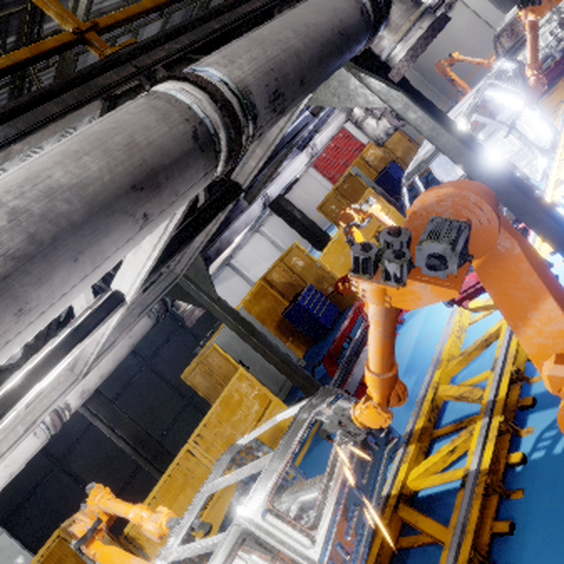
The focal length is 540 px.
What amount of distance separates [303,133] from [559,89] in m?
7.72

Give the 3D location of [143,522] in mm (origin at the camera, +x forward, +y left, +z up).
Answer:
(5124, 1349, -2296)

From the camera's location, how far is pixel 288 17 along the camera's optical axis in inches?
120

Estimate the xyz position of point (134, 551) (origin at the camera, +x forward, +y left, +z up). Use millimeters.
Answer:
(8591, 2394, -4302)

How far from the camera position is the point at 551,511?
4.12m

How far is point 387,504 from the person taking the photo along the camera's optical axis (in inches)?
217

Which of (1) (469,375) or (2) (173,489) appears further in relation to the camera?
(2) (173,489)

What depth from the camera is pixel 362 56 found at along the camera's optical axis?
14.1 ft

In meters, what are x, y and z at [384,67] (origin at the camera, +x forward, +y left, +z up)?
(4.39, -0.82, 1.76)

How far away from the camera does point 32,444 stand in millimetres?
5561

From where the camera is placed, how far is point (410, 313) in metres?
9.90

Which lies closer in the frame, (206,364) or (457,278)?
(457,278)

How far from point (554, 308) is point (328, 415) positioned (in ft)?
6.14

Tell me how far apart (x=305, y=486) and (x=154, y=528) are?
149 centimetres

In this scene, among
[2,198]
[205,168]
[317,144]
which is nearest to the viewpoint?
[2,198]

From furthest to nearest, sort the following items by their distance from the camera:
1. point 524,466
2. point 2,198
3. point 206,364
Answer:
point 206,364 → point 524,466 → point 2,198

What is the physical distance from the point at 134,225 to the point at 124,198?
0.37 ft

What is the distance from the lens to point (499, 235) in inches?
101

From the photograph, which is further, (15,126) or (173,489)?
(173,489)

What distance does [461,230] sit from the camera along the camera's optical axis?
95.6 inches

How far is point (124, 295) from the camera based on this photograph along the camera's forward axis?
14.7 feet

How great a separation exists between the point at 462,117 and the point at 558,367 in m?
6.21

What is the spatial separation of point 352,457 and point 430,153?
573 cm
